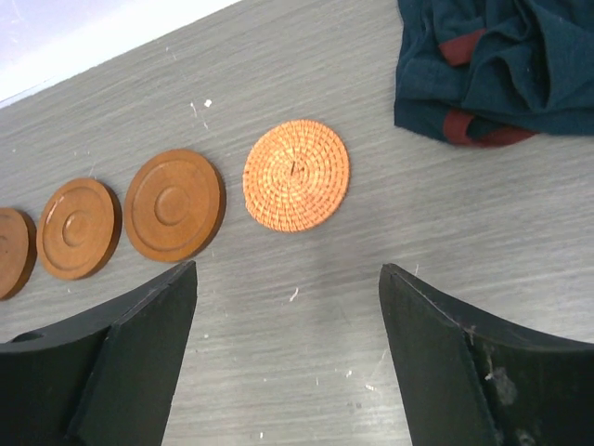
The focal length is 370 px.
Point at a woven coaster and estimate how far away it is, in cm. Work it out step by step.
Position in the image: (295, 174)
Endpoints: (296, 120), (296, 230)
Size in the image = 230 - 120 = 110 px
Real size ~ 9.9 cm
Distance from the camera = focal length * real size / size in the image = 370 * 9.9 / 110 = 33.3 cm
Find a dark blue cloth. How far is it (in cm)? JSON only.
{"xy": [526, 78], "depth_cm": 20.7}
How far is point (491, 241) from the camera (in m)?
0.256
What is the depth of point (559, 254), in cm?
24.1
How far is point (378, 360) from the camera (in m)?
0.266
